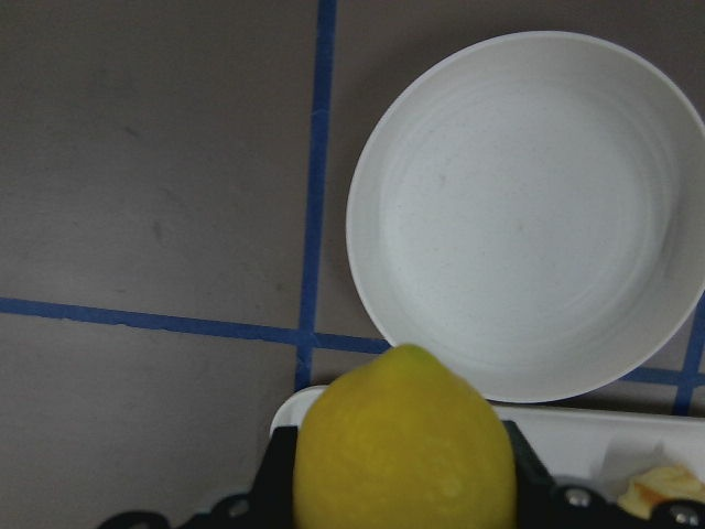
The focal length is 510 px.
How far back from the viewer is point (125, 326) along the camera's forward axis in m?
0.320

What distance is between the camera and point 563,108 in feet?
0.909

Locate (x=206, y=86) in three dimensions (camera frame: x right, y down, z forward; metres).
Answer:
(-0.082, -0.099, 0.285)

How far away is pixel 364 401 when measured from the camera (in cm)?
14.1

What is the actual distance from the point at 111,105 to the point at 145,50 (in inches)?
1.44

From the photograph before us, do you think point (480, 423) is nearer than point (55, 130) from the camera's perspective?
Yes

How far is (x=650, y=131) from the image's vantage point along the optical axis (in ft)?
0.898

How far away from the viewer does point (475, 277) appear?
0.987ft

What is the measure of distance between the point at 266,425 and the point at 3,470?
7.35 inches

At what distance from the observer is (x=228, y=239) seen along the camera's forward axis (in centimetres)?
30.5

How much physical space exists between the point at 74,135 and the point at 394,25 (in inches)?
7.53

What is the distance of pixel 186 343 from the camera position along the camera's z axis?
32.1 centimetres

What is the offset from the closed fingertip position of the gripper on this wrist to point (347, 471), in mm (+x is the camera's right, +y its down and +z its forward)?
(-14, -4, -28)

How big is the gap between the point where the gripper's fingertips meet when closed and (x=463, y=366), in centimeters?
15.4

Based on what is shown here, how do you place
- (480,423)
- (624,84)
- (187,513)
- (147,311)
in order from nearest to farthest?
(480,423) → (624,84) → (147,311) → (187,513)

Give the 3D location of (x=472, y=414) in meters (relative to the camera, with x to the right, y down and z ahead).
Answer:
(0.032, 0.041, 0.139)

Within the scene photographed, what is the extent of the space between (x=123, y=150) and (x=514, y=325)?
9.87 inches

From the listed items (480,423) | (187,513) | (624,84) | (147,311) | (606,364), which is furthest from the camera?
(187,513)

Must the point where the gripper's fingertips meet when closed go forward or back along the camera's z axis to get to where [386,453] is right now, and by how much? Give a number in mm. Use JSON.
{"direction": "back", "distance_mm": 29}

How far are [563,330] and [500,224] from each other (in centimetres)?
7.5

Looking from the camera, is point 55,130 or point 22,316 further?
point 22,316

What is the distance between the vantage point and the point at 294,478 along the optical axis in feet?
0.450

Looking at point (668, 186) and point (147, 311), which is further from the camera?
point (147, 311)

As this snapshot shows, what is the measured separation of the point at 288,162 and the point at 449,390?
7.42 inches

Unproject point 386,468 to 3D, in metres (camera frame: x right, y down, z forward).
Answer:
(0.008, 0.052, 0.131)

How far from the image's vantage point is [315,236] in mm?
303

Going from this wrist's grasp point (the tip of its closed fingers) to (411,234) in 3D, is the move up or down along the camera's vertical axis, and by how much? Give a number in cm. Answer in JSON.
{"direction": "up", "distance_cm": 7.5}
